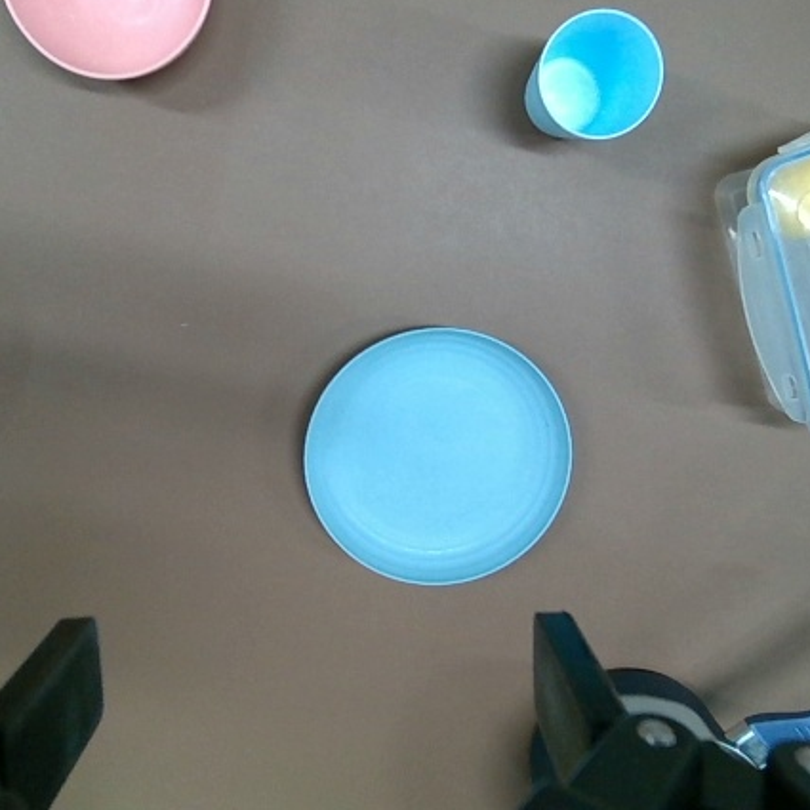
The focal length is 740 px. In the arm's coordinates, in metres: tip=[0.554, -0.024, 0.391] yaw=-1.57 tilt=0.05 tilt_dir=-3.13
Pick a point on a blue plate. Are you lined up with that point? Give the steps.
Blue plate: at (437, 443)
Where the gripper would land: (348, 349)
Offset right in the image ≈ 0.066 m
Offset up in the image ≈ -0.073 m
Image right, in the arm's axes = (cos(yaw), sin(yaw)) = (cos(-1.57), sin(-1.57)) = (0.001, -1.000)
Image up, in the arm's axes = (-sin(yaw), cos(yaw)) = (1.000, 0.001)
Move = offset right × image right + offset up × image up = 0.066 × (0.001, -1.000) + (-0.073) × (1.000, 0.001) = (-0.073, -0.066) m
New position = tip + move = (0.554, -0.024) + (-0.073, -0.066) = (0.481, -0.090) m
Length of the move = √((-0.073)² + (-0.066)²) = 0.098 m
Lined up (within 0.02 m)? 0.098 ≥ 0.02, so no
